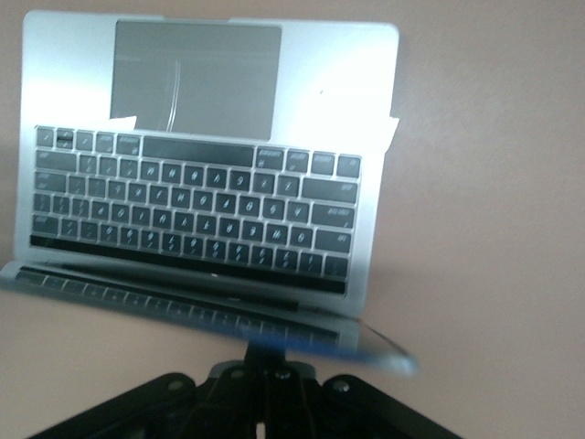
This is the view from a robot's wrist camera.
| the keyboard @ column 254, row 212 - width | 10.1 cm |
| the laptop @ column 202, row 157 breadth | 21.4 cm |
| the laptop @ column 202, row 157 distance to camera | 27.3 cm |
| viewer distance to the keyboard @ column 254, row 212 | 26.9 cm |
